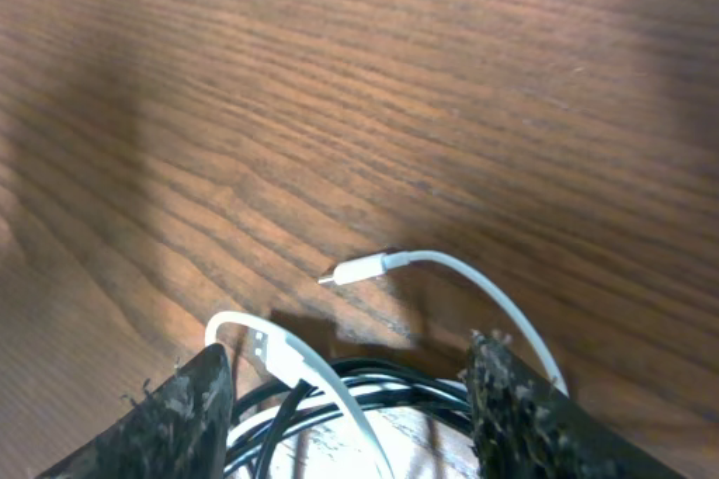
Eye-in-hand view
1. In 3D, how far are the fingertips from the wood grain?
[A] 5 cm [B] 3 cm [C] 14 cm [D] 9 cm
C
